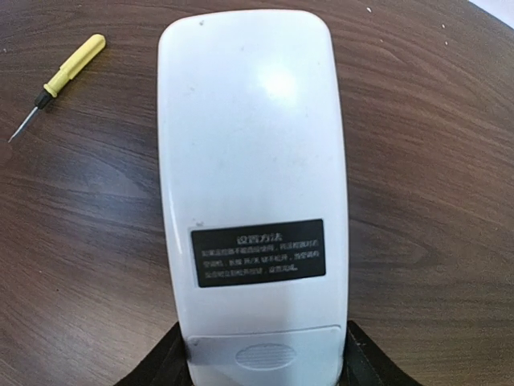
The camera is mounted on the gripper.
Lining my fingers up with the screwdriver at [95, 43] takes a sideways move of 0.17 metres left.
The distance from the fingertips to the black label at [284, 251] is 0.04 metres.
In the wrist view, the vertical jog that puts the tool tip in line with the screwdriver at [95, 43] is 0.14 metres up.
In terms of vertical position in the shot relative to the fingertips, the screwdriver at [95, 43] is further up.
